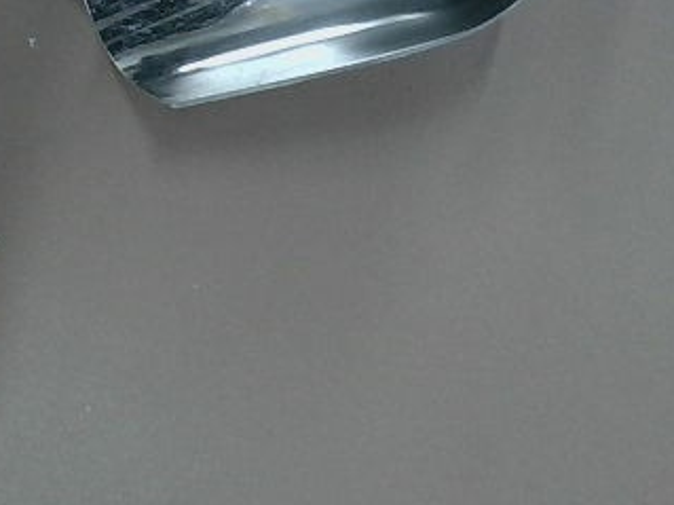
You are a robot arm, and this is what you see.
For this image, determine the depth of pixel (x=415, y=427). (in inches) 12.9 in
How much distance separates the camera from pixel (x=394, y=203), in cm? 31.9 cm
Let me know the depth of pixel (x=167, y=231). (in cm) 30.7 cm
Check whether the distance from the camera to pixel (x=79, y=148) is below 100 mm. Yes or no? no
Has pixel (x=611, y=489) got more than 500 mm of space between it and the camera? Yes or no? no
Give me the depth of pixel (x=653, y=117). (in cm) 32.9 cm
